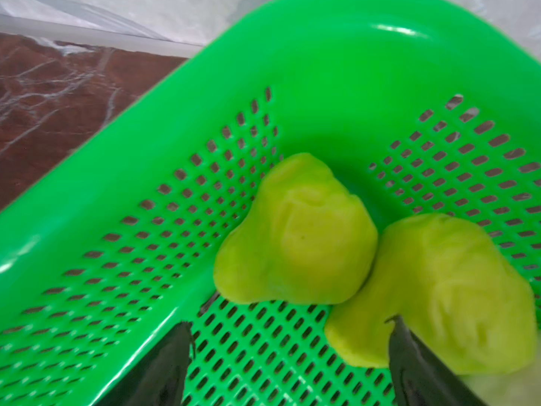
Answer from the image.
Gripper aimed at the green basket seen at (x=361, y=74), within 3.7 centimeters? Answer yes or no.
no
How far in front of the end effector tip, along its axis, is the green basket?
Still 4.9 centimeters.
